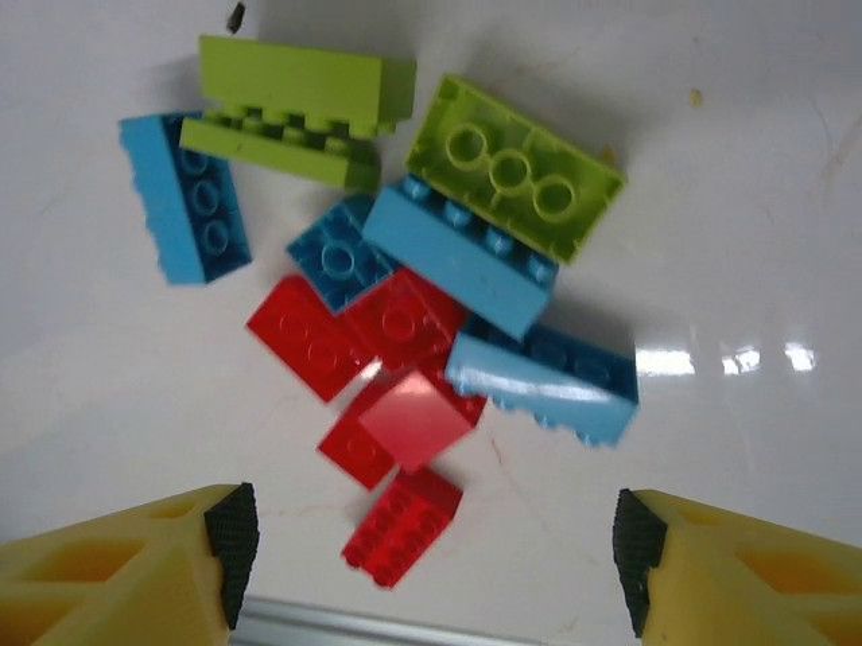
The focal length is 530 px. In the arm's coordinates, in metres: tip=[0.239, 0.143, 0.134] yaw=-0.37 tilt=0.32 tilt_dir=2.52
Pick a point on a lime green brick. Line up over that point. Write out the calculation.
Lime green brick: pixel (486, 155)
Where the gripper would land: (517, 328)
Error right in the image ≈ -0.015 m
Error up in the image ≈ 0.052 m
Image right, in the arm's axes = (cos(yaw), sin(yaw)) = (cos(-0.37), sin(-0.37)) = (0.932, -0.362)
Image up, in the arm's axes = (-sin(yaw), cos(yaw)) = (0.362, 0.932)
Move = error right × image right + error up × image up = -0.015 × (0.932, -0.362) + 0.052 × (0.362, 0.932) = (0.005, 0.054) m
Target = tip + move = (0.239, 0.143) + (0.005, 0.054) = (0.244, 0.197) m
Distance to move = √(0.005² + 0.054²) = 0.054 m
Lined up to begin with (within 0.02 m)? 0.054 ≥ 0.02, so no
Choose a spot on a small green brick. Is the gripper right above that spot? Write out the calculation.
Small green brick: pixel (325, 158)
Where the gripper would land: (517, 328)
Error right in the image ≈ -0.066 m
Error up in the image ≈ 0.052 m
Image right, in the arm's axes = (cos(yaw), sin(yaw)) = (cos(-0.37), sin(-0.37)) = (0.932, -0.362)
Image up, in the arm's axes = (-sin(yaw), cos(yaw)) = (0.362, 0.932)
Move = error right × image right + error up × image up = -0.066 × (0.932, -0.362) + 0.052 × (0.362, 0.932) = (-0.043, 0.072) m
Target = tip + move = (0.239, 0.143) + (-0.043, 0.072) = (0.196, 0.215) m
Distance to move = √((-0.043)² + 0.072²) = 0.084 m
Lined up (within 0.02 m)? 0.084 ≥ 0.02, so no
